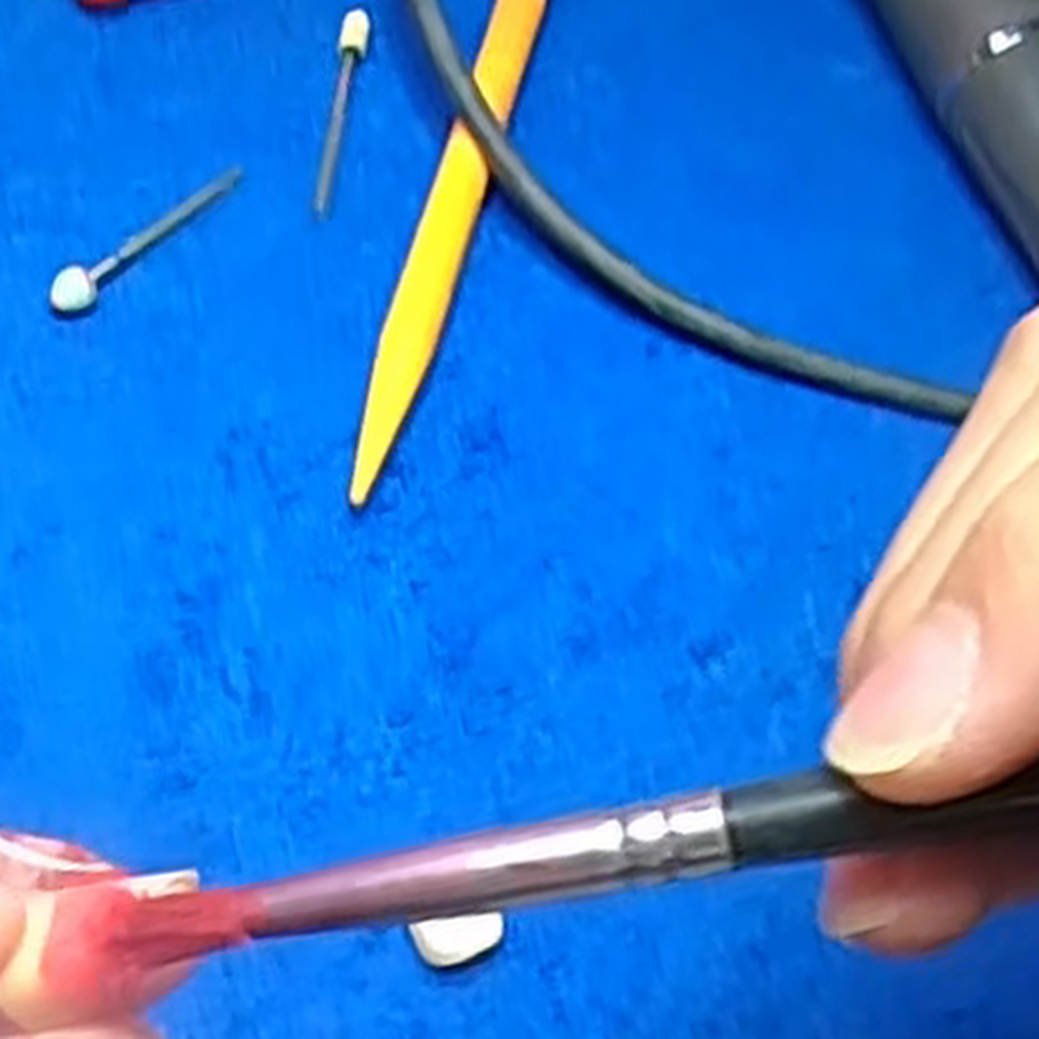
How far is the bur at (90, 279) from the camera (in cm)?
28.1
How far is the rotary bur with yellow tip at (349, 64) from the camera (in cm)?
29.9
